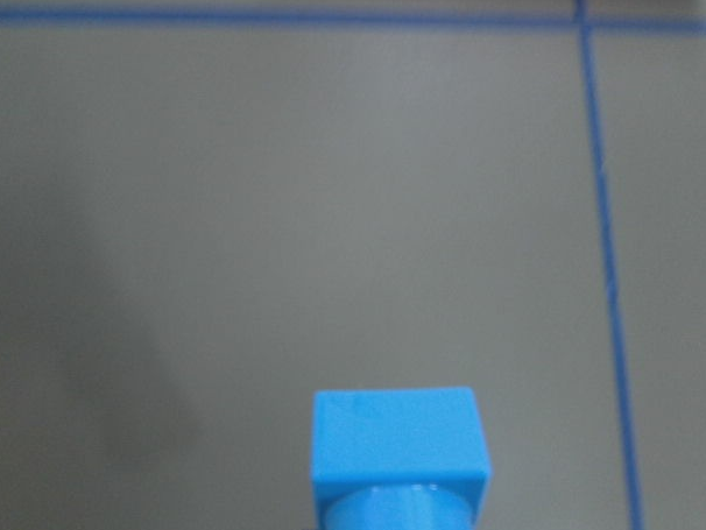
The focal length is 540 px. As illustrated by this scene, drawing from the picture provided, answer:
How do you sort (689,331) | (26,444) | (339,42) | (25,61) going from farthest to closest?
(689,331) > (339,42) > (25,61) > (26,444)

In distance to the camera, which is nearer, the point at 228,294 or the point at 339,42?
the point at 228,294

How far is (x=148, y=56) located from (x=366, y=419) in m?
0.298

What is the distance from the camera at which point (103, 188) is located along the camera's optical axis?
0.313m

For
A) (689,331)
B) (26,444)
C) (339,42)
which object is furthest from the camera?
(689,331)

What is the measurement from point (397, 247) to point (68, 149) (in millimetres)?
204

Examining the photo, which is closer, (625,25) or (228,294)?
(228,294)

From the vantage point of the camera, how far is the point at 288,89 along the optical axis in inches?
13.54

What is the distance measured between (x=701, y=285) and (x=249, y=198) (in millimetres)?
327

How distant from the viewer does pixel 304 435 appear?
1.057 feet

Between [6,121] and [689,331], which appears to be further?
[689,331]

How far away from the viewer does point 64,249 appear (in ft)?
0.999

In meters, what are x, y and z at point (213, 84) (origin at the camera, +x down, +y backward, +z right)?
(-0.111, -0.334, -0.086)

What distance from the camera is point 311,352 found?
0.328m

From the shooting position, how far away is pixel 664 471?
0.373m

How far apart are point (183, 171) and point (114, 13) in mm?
104

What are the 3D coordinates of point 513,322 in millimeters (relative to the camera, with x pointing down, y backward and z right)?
(38, -360, 106)

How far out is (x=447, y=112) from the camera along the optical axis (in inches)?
14.41

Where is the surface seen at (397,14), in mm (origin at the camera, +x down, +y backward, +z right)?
(-168, -366, 30)

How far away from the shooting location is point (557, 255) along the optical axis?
1.219 ft

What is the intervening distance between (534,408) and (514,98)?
0.691ft

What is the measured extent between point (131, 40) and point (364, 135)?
0.498ft

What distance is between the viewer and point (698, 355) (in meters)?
0.388
